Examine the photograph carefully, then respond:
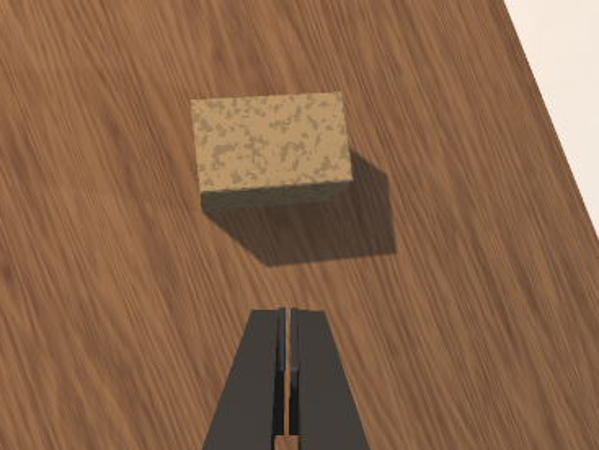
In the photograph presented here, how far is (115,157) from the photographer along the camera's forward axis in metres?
0.264

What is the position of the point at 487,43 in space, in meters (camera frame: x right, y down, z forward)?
(0.105, -0.101, 0.309)

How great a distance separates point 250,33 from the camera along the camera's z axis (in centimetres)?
28.6

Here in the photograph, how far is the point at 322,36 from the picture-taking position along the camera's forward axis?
0.959 feet

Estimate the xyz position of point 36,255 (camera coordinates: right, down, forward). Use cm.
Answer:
(-12.4, 1.5, 25.1)

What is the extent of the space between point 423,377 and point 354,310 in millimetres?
50

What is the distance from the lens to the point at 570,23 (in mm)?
320

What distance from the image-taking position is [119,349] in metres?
0.251

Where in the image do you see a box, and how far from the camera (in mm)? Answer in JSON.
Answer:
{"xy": [270, 150], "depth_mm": 230}

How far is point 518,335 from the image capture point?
0.286 m

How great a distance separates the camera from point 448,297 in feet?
0.927

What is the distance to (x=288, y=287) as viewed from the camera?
0.883 ft
